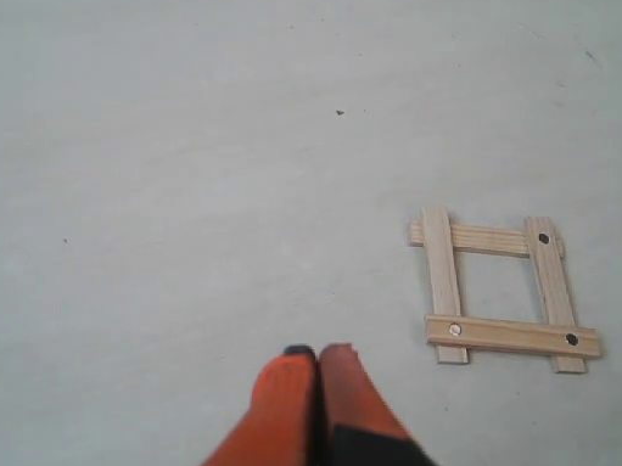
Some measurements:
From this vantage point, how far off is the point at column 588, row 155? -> approximately 51.5cm
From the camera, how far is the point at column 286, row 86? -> approximately 50.1cm
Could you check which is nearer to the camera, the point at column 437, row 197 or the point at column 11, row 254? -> the point at column 11, row 254
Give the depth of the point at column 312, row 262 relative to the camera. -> approximately 40.9cm
